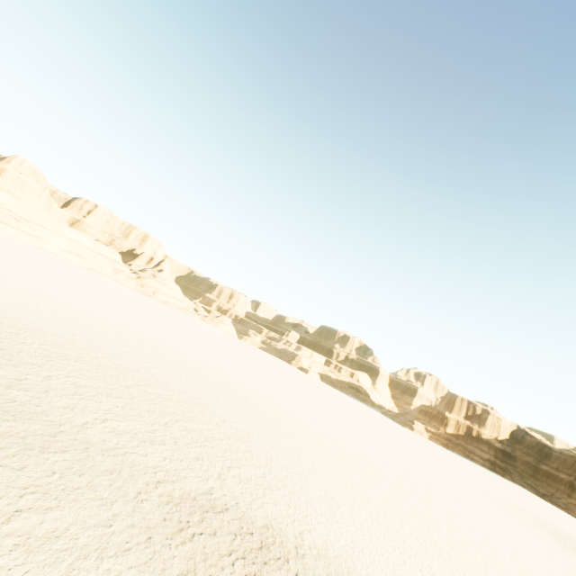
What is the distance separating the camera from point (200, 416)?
16.0 metres

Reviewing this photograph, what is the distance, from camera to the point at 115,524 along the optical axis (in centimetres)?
688

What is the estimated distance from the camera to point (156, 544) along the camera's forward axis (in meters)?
6.89

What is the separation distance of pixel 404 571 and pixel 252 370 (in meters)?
35.0

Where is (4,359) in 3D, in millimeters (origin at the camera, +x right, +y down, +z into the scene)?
(-11546, 2909, 11711)

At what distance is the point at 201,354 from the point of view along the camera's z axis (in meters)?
36.0

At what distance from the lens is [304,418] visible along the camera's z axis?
29.1m

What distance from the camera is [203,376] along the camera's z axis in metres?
25.3

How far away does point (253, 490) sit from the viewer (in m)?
11.2

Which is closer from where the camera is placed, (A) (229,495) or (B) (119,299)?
(A) (229,495)

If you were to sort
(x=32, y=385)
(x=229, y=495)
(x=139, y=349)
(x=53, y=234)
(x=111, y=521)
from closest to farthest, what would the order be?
(x=111, y=521) → (x=229, y=495) → (x=32, y=385) → (x=139, y=349) → (x=53, y=234)

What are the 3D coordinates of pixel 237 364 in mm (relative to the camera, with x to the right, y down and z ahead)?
(-7432, 11247, 42094)

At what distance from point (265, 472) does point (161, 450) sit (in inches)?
200

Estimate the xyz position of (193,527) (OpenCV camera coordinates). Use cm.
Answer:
(-262, 661, 793)

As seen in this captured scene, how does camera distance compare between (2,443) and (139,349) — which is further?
(139,349)

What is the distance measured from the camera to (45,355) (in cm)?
1400

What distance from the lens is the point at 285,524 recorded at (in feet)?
33.3

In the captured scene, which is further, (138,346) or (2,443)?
(138,346)

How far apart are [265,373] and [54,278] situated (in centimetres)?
3275

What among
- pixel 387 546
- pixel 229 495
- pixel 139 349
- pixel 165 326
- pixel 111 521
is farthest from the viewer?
pixel 165 326

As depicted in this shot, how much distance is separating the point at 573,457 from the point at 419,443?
43910mm

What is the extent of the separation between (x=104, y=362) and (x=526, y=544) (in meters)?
34.9

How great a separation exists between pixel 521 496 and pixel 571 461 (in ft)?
90.2
